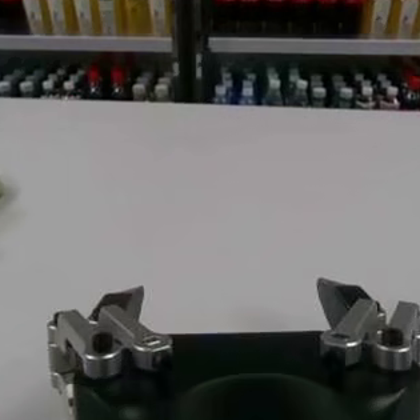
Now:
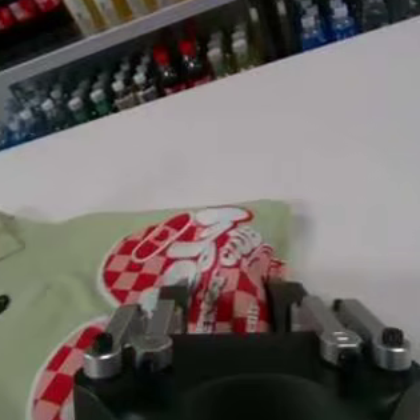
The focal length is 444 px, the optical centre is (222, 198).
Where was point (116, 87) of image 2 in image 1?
[46, 85]
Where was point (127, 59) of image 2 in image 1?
[64, 66]
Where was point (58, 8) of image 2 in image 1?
[15, 2]
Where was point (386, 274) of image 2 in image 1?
[112, 225]
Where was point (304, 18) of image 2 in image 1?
[219, 86]
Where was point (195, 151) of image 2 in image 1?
[54, 139]
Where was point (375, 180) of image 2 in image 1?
[142, 183]
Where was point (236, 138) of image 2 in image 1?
[84, 139]
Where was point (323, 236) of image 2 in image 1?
[94, 201]
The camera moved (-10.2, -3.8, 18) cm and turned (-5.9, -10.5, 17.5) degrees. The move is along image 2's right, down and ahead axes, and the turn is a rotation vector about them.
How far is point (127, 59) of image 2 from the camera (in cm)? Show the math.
In image 1: (64, 66)
Lens distortion: small
Corrected for the turn = (64, 66) rotated by (5.9, 10.5, -17.5) degrees = (109, 65)
Parallax in x = 109 - 127 = -18 px
Pixels from centre = 109 - 222 = -113 px
Depth = (focal length * move right - pixels from centre * move ahead) / parallax = (444 * (-10.2) - (-113) * 18) / (-18) = (-4528.8 - (-2034)) / (-18) = -2494.8 / (-18) = 138.6 cm
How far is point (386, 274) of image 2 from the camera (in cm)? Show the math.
In image 1: (112, 225)
Lens distortion: small
Corrected for the turn = (112, 225) rotated by (5.9, 10.5, -17.5) degrees = (200, 198)
Parallax in x = 200 - 386 = -186 px
Pixels from centre = 200 - 222 = -22 px
Depth = (focal length * move right - pixels from centre * move ahead) / parallax = (444 * (-10.2) - (-22) * 18) / (-186) = (-4528.8 - (-396)) / (-186) = -4132.8 / (-186) = 22.2 cm
